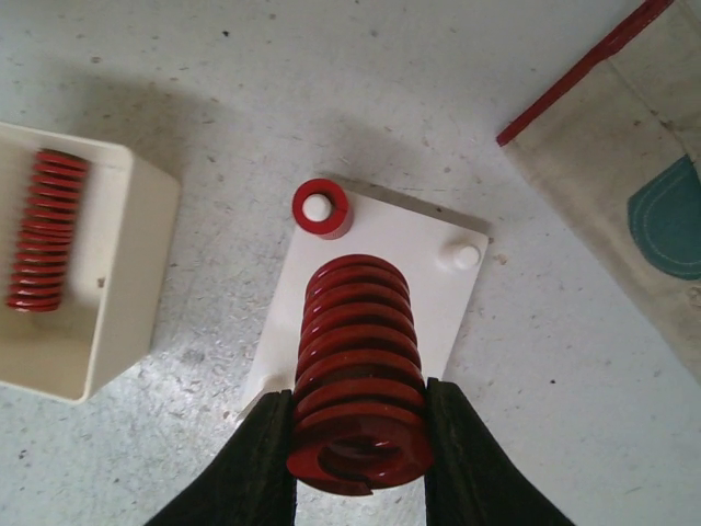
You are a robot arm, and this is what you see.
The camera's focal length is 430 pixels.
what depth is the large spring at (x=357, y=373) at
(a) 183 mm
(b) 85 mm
b
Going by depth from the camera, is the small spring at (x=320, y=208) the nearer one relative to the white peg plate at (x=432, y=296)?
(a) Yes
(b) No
a
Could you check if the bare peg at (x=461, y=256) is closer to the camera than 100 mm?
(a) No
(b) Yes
a
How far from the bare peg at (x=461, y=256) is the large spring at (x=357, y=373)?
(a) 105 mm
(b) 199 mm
b
